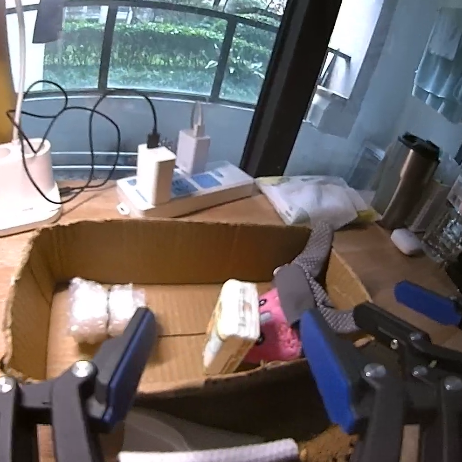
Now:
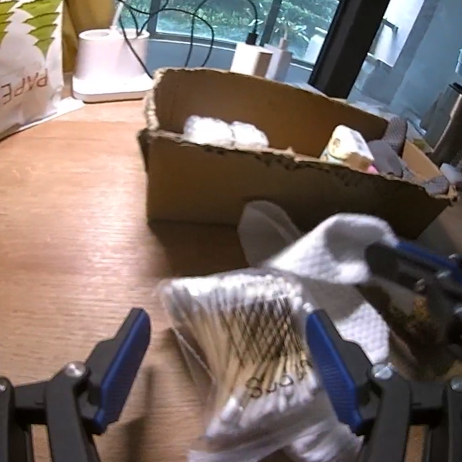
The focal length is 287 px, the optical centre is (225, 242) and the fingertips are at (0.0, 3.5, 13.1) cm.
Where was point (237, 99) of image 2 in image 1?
[122, 248]
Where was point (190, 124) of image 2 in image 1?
[72, 290]
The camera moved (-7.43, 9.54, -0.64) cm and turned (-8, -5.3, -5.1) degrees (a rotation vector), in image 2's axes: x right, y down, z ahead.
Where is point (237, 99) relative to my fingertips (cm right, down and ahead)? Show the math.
Same point in image 1: (122, 248)
Lens distortion: too large to triangulate
Estimated depth ≈ 23.9 cm
Right of the camera ≈ 1.1 cm
Down from the camera ≈ -13.1 cm
From the fingertips = (right, down, depth) − fingertips = (1.1, -13.1, 23.9) − (0.0, 3.5, 13.1) = (1.1, -16.6, 10.8) cm
Would the fingertips close on that exact spot? no
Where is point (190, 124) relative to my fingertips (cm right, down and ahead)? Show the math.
Same point in image 1: (72, 290)
Lens distortion: too large to triangulate
Estimated depth ≈ 21.3 cm
Right of the camera ≈ -2.8 cm
Down from the camera ≈ -9.3 cm
From the fingertips = (right, down, depth) − fingertips = (-2.8, -9.3, 21.3) − (0.0, 3.5, 13.1) = (-2.8, -12.8, 8.2) cm
Would the fingertips close on that exact spot? no
